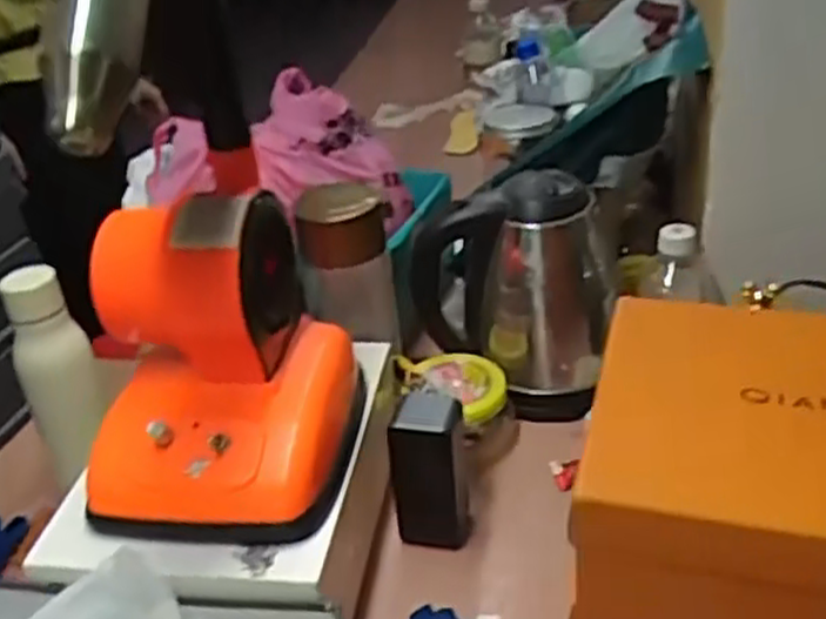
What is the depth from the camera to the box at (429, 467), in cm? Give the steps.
Edges: (421, 388), (435, 547)
Physical size across the view ≈ 13.2 cm
Size in the image = √((435 − 421)² + (547 − 388)²) = 160 px
Focal length ≈ 910 px
Distance from the camera = focal length × physical size ÷ size in the image = 910 × 13.2 ÷ 160 = 75.1 cm
